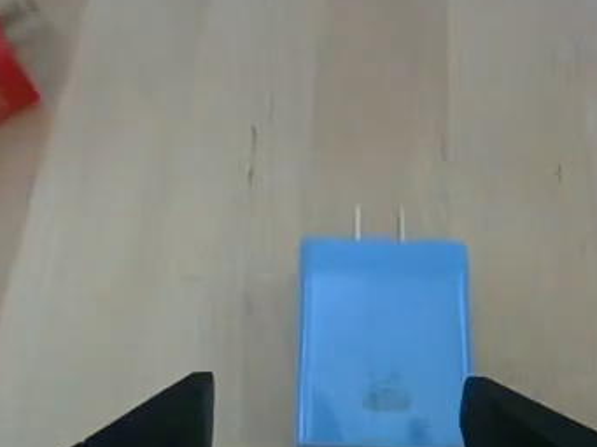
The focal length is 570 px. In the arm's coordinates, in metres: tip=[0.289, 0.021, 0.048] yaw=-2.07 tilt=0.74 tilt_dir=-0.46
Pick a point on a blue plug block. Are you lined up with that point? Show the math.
Blue plug block: pixel (384, 346)
Where the gripper would land if lowered vertically: (330, 428)
Gap right in the picture ≈ 0.014 m
Gap up in the picture ≈ 0.020 m
Picture right, in the arm's axes = (cos(yaw), sin(yaw)) = (cos(-2.07), sin(-2.07)) = (-0.479, -0.878)
Picture up, in the arm's axes = (-sin(yaw), cos(yaw)) = (0.878, -0.479)
Move = gap right × picture right + gap up × picture up = 0.014 × (-0.479, -0.878) + 0.020 × (0.878, -0.479) = (0.011, -0.022) m
Goal = tip + move = (0.289, 0.021) + (0.011, -0.022) = (0.300, -0.001) m
Distance to move = √(0.011² + (-0.022)²) = 0.025 m
Lined up (within 0.02 m)? 0.025 ≥ 0.02, so no
